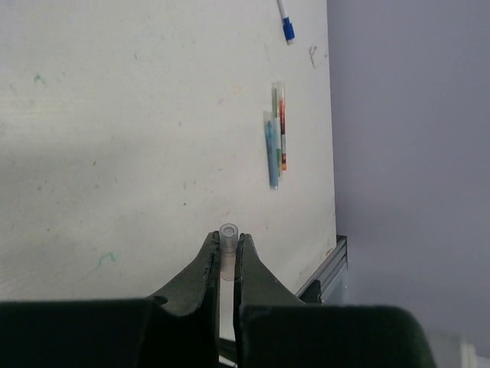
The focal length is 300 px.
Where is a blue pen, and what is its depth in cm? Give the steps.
Location: (271, 133)
Edge pixels: (270, 120), (274, 188)
Apparent size = √((274 − 270)² + (188 − 120)²) = 68 px
Real size ≈ 10.5 cm
Depth = focal length × real size / apparent size = 300 × 10.5 / 68 = 46.3 cm
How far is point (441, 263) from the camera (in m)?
0.669
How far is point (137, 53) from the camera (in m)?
0.268
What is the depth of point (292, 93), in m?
0.513
